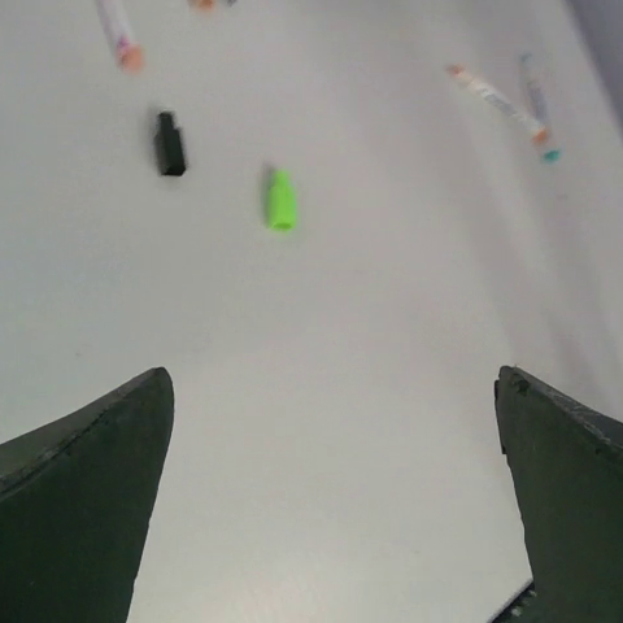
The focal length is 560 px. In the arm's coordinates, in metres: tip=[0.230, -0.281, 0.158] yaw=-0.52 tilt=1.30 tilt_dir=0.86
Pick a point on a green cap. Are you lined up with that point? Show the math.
Green cap: at (282, 194)
Where the gripper would land, going straight down: (164, 442)
Gap right in the picture ≈ 0.049 m
Gap up in the picture ≈ 0.144 m
Picture right, in the arm's axes = (cos(yaw), sin(yaw)) = (cos(-0.52), sin(-0.52)) = (0.868, -0.497)
Picture up, in the arm's axes = (-sin(yaw), cos(yaw)) = (0.497, 0.868)
Move = gap right * picture right + gap up * picture up = 0.049 * (0.868, -0.497) + 0.144 * (0.497, 0.868) = (0.114, 0.101) m
New position = tip + move = (0.230, -0.281) + (0.114, 0.101) = (0.344, -0.180) m
Length of the move = sqrt(0.114^2 + 0.101^2) = 0.152 m
Lined up (within 0.02 m)? 0.152 >= 0.02, so no
